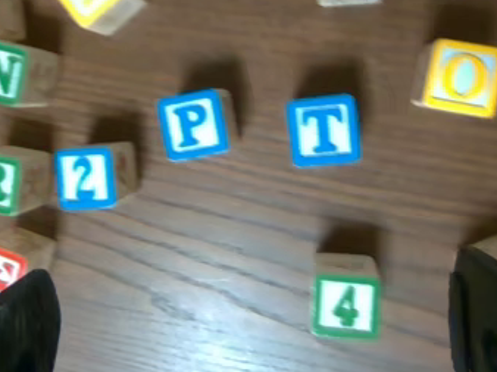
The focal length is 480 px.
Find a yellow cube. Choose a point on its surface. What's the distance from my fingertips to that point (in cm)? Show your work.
Where the fingertips would meet: at (239, 300), depth ≈ 9.5 cm
Yellow cube: at (462, 68), depth ≈ 20.4 cm
Ahead = object depth − fingertip depth = 20.4 − 9.5 = 10.9 cm
Right of the fingertips ≈ 9.5 cm
Down from the fingertips ≈ -5.9 cm
Distance = √(ahead² + right² + down²) = √(10.9² + 9.5² + (-5.9)²) = 15.6 cm
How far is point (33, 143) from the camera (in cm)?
27.2
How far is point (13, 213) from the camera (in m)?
0.244
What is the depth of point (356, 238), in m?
0.246
